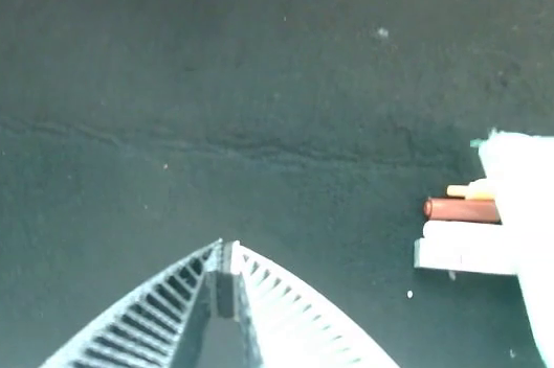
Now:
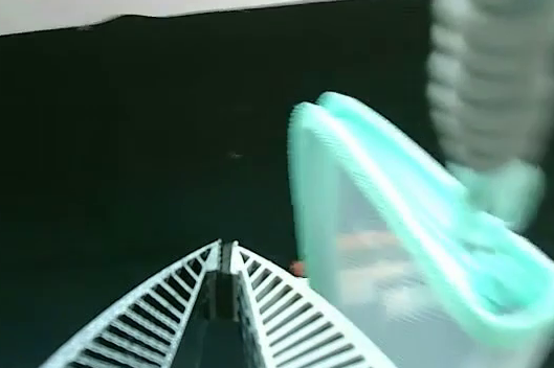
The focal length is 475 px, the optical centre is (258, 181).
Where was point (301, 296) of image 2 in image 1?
on the gripper
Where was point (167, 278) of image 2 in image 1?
on the gripper
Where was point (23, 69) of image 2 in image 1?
out of view
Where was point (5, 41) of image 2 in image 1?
out of view
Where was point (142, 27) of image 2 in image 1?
out of view
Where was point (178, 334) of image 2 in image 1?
on the gripper
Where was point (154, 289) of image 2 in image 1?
on the gripper
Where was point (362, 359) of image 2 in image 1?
on the gripper
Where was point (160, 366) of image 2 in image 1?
on the gripper
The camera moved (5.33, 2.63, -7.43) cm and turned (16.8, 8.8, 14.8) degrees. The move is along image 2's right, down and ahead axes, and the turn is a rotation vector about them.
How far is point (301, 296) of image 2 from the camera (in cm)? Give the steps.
In image 1: it moves with the camera, so can't triangulate
Estimated depth ≈ 10.9 cm
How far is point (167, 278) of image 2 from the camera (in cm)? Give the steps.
In image 1: it moves with the camera, so can't triangulate
Estimated depth ≈ 11.6 cm
